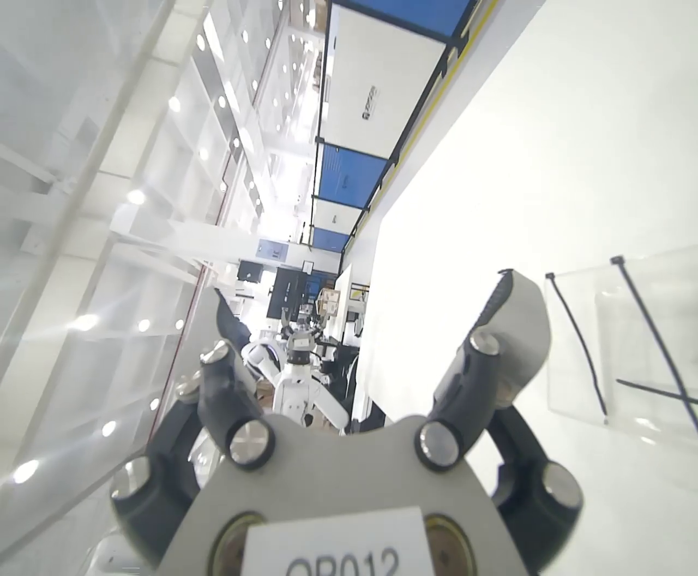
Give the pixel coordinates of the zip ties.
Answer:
[582,343]

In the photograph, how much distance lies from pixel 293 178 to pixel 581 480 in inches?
287.72

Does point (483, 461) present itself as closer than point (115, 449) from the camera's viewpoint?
Yes

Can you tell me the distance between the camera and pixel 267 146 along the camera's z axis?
252.70 inches

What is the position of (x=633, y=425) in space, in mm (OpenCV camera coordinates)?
(171, 93, 150)

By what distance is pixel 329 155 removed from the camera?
3.310m

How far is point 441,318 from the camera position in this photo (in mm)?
391

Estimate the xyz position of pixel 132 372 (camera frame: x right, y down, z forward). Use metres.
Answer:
(-4.659, 2.053, 5.082)

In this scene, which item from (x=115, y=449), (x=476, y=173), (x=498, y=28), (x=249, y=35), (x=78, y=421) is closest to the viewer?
(x=476, y=173)

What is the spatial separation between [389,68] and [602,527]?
2856 millimetres

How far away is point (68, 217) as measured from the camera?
4.161m

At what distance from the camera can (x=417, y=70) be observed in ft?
7.136

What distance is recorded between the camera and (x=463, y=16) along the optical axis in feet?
5.870

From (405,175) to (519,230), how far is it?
2.710 meters

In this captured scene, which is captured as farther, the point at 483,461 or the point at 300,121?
the point at 300,121

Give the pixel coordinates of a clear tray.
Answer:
(572, 377)

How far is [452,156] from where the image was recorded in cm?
45.8

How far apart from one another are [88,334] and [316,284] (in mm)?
4169

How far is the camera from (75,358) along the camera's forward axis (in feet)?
12.928
